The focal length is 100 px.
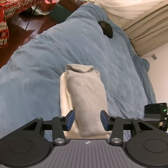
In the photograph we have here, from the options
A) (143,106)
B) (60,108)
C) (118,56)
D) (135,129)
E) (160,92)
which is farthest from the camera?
(160,92)

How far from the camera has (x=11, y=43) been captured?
2.838 feet

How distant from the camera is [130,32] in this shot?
154.6cm

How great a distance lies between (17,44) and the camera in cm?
93.1

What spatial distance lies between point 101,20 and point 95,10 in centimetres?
17.0

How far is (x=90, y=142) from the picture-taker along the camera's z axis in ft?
0.194

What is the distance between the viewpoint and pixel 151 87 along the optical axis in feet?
4.197

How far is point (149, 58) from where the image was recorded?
5.556 feet

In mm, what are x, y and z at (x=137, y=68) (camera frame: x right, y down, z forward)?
(918, -277, 1470)

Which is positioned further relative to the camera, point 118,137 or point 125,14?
point 125,14

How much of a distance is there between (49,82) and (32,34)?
1.278 metres

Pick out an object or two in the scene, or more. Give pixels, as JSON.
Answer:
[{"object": "folded grey garment", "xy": [87, 93]}]

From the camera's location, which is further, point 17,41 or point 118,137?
point 17,41

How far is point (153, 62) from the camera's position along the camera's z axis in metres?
1.592

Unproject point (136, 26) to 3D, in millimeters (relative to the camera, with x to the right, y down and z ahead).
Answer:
(954, -1107, 1395)

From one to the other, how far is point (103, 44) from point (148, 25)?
1.463 m

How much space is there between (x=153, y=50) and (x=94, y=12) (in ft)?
5.083

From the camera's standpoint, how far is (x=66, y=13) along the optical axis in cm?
127.1
